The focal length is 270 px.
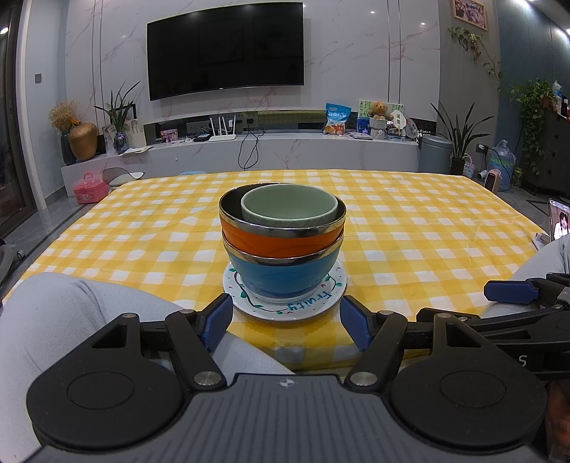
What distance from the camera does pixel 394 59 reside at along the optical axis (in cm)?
156.8

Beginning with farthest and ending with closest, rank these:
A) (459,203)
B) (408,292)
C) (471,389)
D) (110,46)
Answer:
(110,46) > (459,203) > (408,292) > (471,389)

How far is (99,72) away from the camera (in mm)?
1499

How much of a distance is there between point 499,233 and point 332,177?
0.45m

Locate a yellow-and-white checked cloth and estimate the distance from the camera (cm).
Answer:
(410,228), 45.6 cm

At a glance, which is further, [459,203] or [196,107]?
[196,107]

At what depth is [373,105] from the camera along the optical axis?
1.73m

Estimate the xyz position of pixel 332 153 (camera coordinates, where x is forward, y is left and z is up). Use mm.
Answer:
(1752, -330, 575)

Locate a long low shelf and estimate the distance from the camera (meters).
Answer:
(285, 142), 1.720 meters

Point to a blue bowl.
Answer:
(281, 278)

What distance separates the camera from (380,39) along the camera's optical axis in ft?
4.90

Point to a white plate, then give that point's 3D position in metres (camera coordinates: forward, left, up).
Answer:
[285, 310], at (0.275, -0.001, -0.078)

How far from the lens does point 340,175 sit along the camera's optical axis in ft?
2.33

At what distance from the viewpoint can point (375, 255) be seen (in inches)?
15.16

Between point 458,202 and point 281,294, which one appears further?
point 458,202

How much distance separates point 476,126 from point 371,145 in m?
1.14

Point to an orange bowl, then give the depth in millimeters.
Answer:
[281,242], 222 millimeters

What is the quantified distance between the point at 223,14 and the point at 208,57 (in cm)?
35.5

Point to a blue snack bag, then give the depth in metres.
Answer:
(337, 119), 1.804 metres

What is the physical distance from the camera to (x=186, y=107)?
1.78m

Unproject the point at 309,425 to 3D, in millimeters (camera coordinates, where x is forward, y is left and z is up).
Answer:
(47, -5, -41)

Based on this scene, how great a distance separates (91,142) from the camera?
172.2 cm

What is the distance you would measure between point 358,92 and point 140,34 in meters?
1.79
